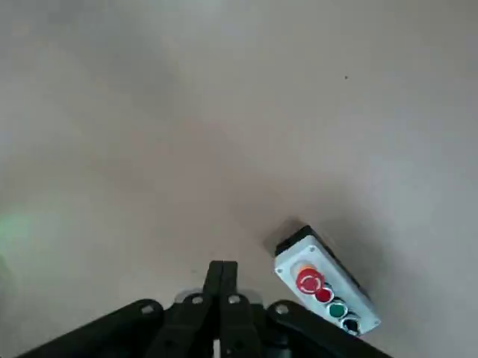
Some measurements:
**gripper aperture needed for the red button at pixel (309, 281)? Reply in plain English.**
Maybe 1.4 in.

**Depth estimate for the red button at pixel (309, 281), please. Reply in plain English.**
Somewhere near 15.4 in.

